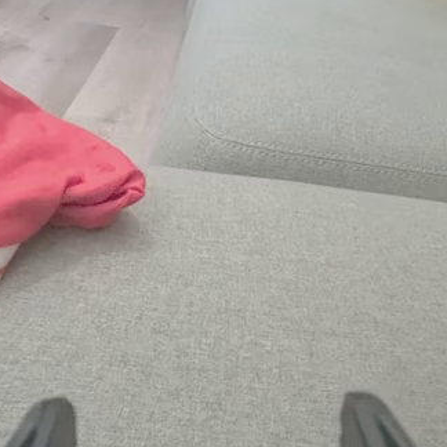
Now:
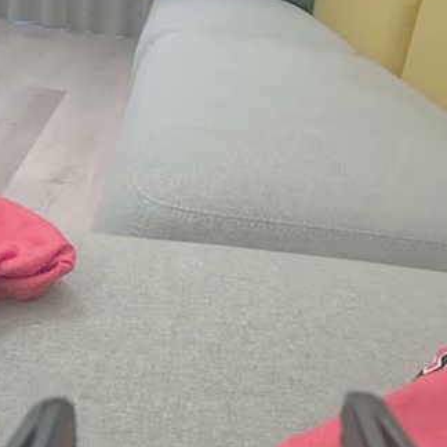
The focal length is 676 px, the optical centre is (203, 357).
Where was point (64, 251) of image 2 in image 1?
[133, 178]
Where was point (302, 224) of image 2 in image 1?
[374, 162]
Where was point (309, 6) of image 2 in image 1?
out of view
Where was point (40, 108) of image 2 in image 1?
[93, 44]
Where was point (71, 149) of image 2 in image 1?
[123, 87]
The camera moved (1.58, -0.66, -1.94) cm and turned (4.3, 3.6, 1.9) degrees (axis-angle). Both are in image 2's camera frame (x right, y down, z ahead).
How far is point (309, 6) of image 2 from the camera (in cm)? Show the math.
In image 1: out of view, so can't triangulate
Depth: about 255.1 cm
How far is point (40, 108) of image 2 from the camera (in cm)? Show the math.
In image 1: (93, 44)
Lens distortion: small
Without the rotation = (93, 44) rotated by (-4.3, -3.6, -1.9) degrees = (44, 105)
Disparity in x = 44 - 40 = 4 px, too small to triangulate
Depth: about 212.3 cm
